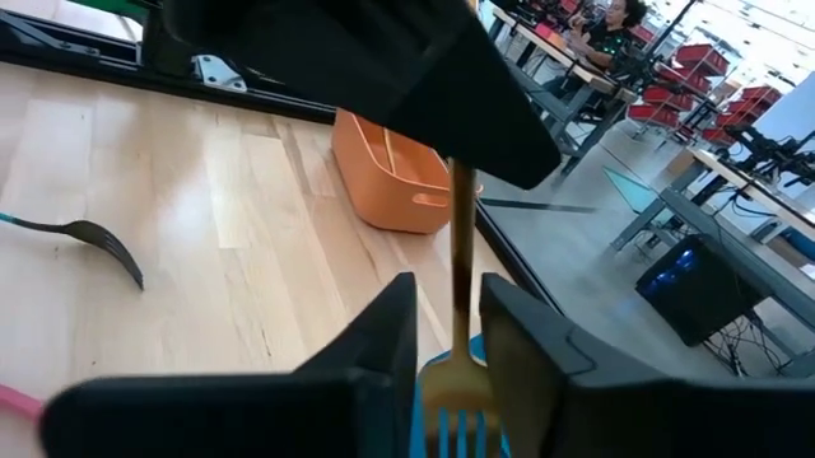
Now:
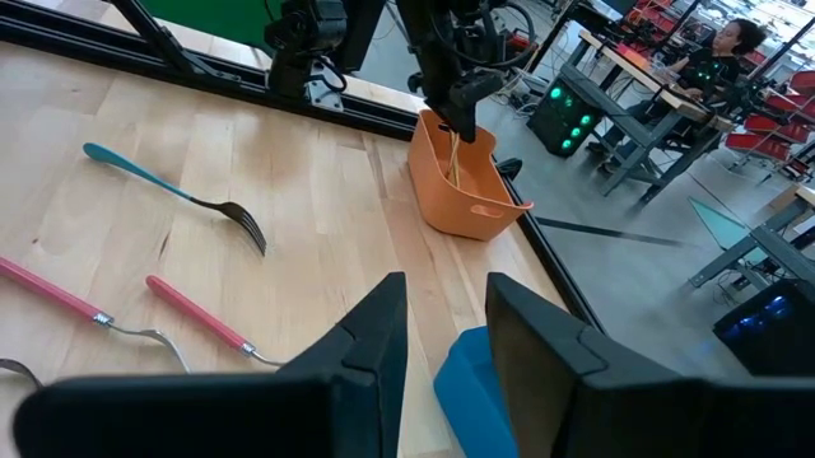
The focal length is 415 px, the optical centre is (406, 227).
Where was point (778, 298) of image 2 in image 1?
[687, 252]
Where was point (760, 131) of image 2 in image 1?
[655, 102]
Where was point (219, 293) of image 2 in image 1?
[70, 356]
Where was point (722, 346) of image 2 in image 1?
[644, 302]
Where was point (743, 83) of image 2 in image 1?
[641, 56]
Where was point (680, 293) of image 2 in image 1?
[605, 257]
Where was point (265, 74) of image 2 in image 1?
[136, 47]
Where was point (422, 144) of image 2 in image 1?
[347, 127]
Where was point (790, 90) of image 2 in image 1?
[675, 64]
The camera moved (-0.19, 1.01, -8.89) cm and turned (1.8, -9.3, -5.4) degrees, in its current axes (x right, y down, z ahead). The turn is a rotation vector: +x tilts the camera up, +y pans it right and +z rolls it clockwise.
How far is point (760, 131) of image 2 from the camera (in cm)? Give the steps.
Same point in image 1: (655, 102)
Lens distortion: small
Corrected for the turn = (655, 102) rotated by (-1.8, 9.3, 5.4) degrees = (767, 131)
Shift in x = 767 - 760 = 7 px, too small to triangulate
Depth by eye: about 432.7 cm
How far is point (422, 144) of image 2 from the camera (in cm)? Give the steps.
Same point in image 1: (347, 127)
Lens distortion: small
Corrected for the turn = (347, 127) rotated by (-1.8, 9.3, 5.4) degrees = (424, 140)
Shift in y = 140 - 144 = -4 px, too small to triangulate
Depth by eye: about 58.9 cm
